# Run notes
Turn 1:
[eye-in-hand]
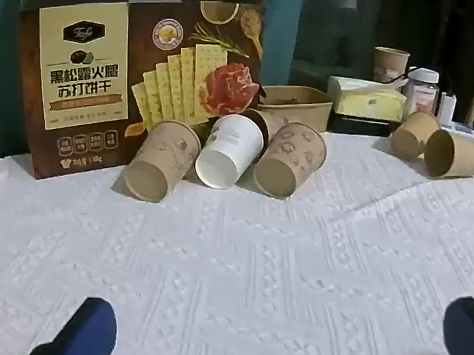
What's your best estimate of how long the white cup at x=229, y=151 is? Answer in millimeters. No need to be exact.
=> 103 mm
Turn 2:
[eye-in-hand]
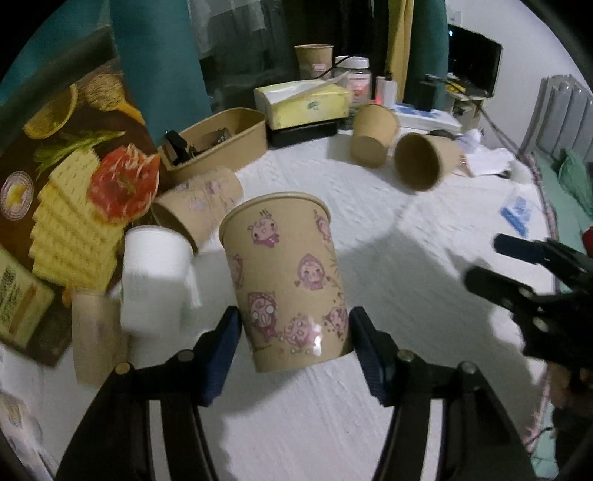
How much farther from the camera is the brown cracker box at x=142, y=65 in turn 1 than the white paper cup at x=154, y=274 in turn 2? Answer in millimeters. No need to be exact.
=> 296 mm
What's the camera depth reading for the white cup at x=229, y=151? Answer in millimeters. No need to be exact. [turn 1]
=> 450 mm
